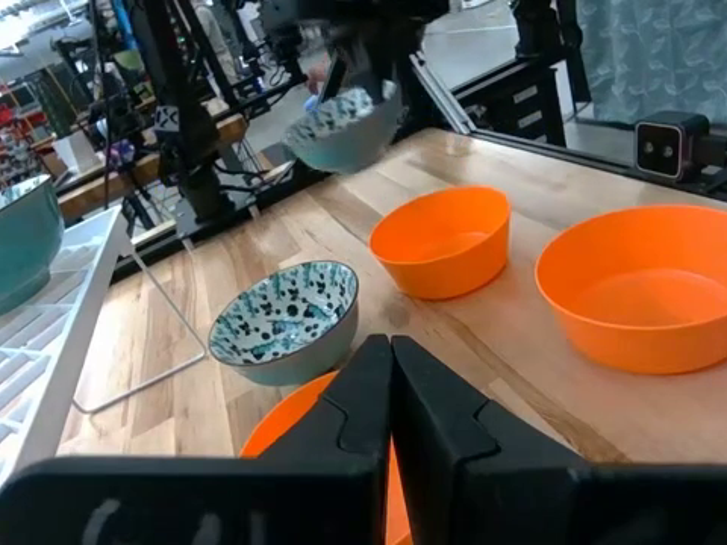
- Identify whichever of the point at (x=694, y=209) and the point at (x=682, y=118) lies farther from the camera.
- The point at (x=682, y=118), I'd say.
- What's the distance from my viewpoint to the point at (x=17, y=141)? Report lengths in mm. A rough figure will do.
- About 3236 millimeters from the camera.
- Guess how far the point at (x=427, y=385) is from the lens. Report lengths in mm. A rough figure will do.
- Its depth is about 80 millimeters.
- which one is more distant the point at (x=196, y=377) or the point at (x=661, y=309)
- It's the point at (x=196, y=377).
